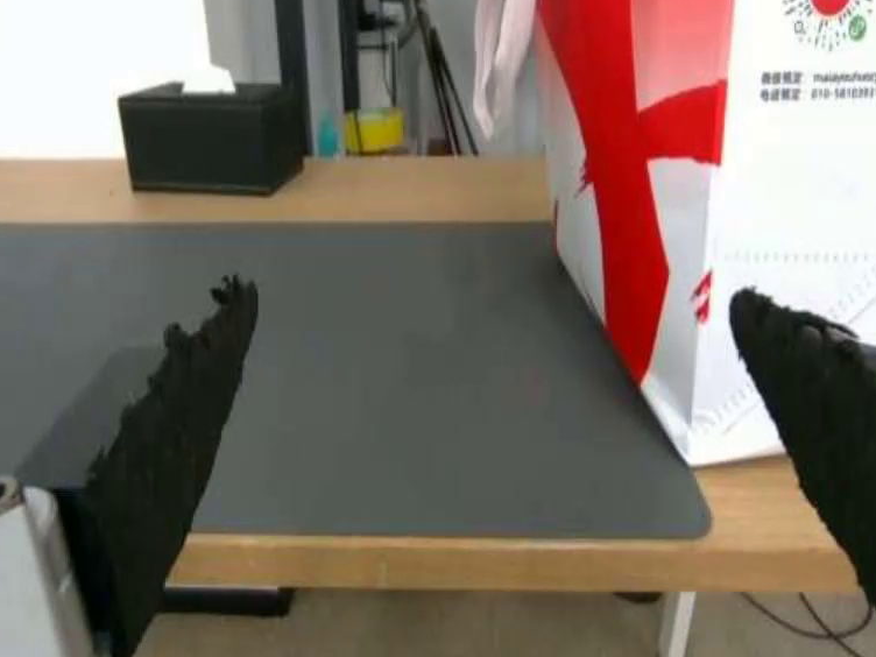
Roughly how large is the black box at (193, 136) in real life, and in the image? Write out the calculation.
Real span ≈ 23.0 cm
Edge pixels: (124, 135), (302, 140)
Span in the image = sqrt((302 - 124)^2 + (140 - 135)^2) = 178 px
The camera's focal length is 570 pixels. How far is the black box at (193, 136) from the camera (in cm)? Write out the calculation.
Depth = focal length * real span / span in the image = 570 * 23.0 / 178 = 73.7 cm
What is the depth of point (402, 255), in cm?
57.3
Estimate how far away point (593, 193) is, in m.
0.353
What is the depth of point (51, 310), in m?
0.493
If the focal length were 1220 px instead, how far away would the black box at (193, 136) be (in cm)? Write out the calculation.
Depth = focal length * real span / span in the image = 1220 * 23.0 / 178 = 157.6 cm
